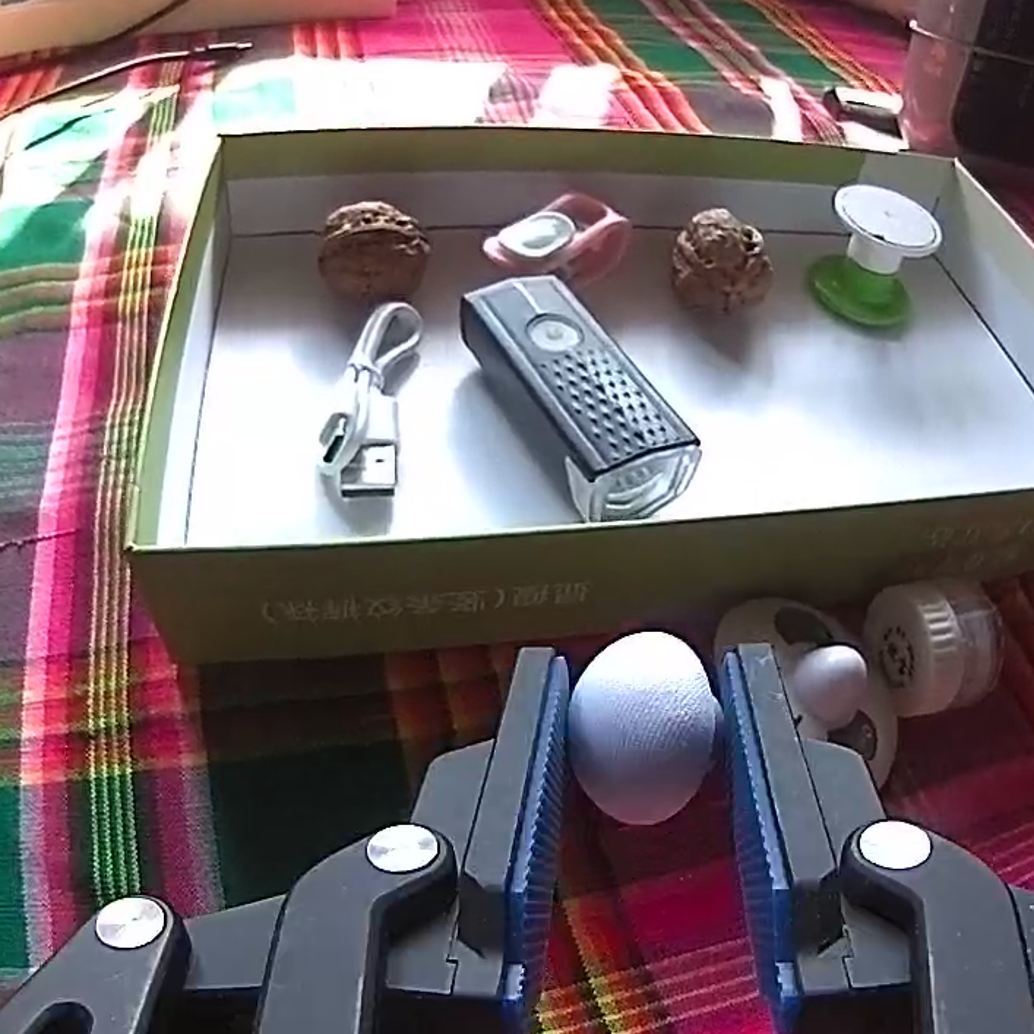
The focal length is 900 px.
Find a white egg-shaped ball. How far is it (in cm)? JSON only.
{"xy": [645, 714], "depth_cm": 10.8}
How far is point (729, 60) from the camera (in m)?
0.416
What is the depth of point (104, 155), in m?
0.267
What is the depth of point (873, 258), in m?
0.256
